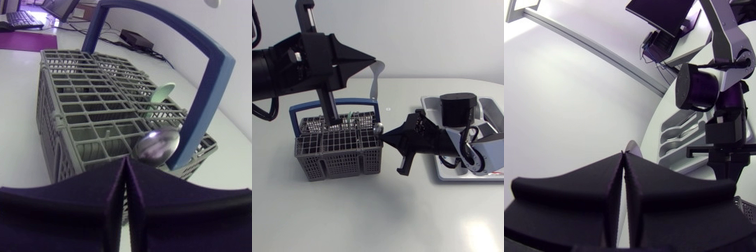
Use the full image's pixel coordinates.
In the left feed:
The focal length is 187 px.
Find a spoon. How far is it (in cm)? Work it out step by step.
Pixel: (155, 145)
Opposite edges: (146, 134), (170, 157)
Apparent span = sqrt((170 - 146)**2 + (157 - 134)**2) = 33 px
True span ~ 2.1 cm
Distance = focal length * true span / apparent span = 187 * 2.1 / 33 = 11.9 cm
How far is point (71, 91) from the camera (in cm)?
17.2
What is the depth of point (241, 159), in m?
0.409
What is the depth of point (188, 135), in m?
0.113
